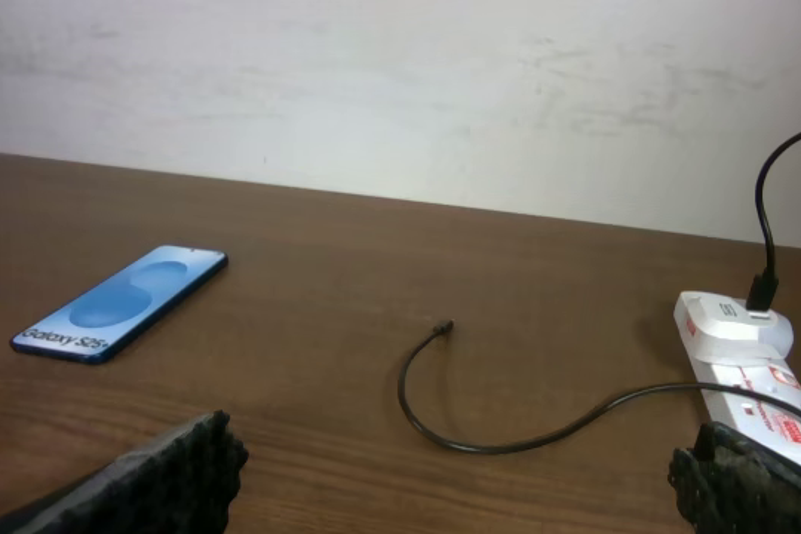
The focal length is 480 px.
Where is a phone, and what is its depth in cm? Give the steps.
Pixel: (82, 334)
Edge pixels: (49, 355), (217, 251)
Size in pixels = √((217 - 49)² + (355 - 251)²) = 198 px
Physical size ≈ 15.6 cm
Depth = focal length × physical size / size in pixels = 480 × 15.6 / 198 = 37.8 cm
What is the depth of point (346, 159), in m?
0.623
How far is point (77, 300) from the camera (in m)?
0.386
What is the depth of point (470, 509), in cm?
26.2
